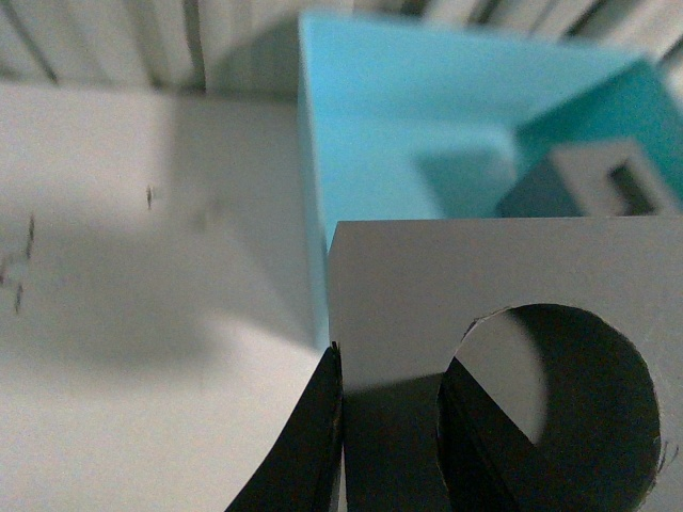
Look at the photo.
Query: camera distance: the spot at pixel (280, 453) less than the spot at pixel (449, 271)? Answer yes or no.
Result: Yes
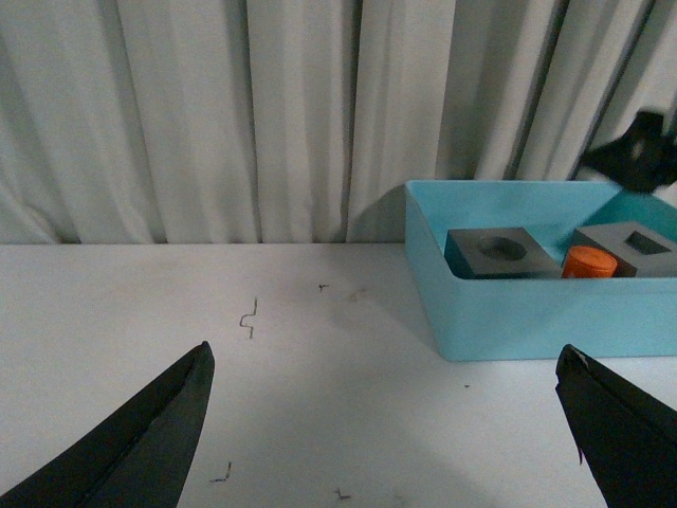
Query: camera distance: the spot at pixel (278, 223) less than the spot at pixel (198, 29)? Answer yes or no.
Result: No
